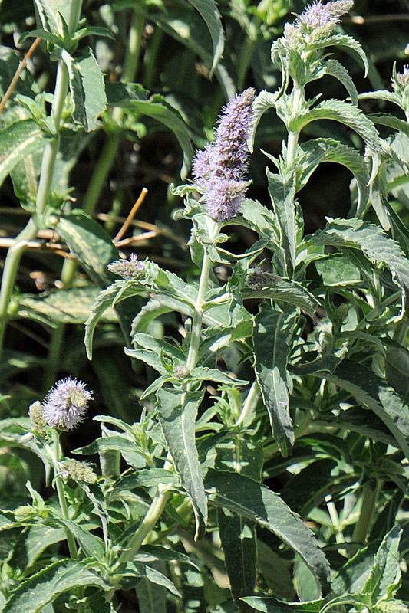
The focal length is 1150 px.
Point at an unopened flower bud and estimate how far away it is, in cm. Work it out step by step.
Location: (77, 471)
Edges: (60, 466), (97, 477)
Size in pixels = √((97 - 60)² + (477 - 466)²) = 39 px
Actual size ≈ 1.3 cm
Distance = focal length · actual size / size in pixels = 1150 · 1.3 / 39 = 38.3 cm
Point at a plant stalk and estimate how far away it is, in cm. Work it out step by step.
Location: (367, 511)
Edges: (357, 542), (377, 479)
Size in pixels = √((377 - 357)² + (542 - 479)²) = 66 px
Actual size ≈ 2.8 cm
Distance = focal length · actual size / size in pixels = 1150 · 2.8 / 66 = 48.8 cm
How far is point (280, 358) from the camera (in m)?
0.40
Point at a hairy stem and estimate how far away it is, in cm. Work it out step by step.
Location: (62, 494)
Edges: (53, 433), (73, 558)
Size in pixels = √((73 - 53)² + (558 - 433)²) = 127 px
Actual size ≈ 4.5 cm
Distance = focal length · actual size / size in pixels = 1150 · 4.5 / 127 = 40.7 cm
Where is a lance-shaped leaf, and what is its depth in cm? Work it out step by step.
Location: (235, 522)
Edges: (238, 435), (239, 608)
Size in pixels = √((239 - 238)² + (608 - 435)²) = 173 px
Actual size ≈ 6.6 cm
Distance = focal length · actual size / size in pixels = 1150 · 6.6 / 173 = 43.9 cm
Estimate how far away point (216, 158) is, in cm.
38.3
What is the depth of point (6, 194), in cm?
65.0
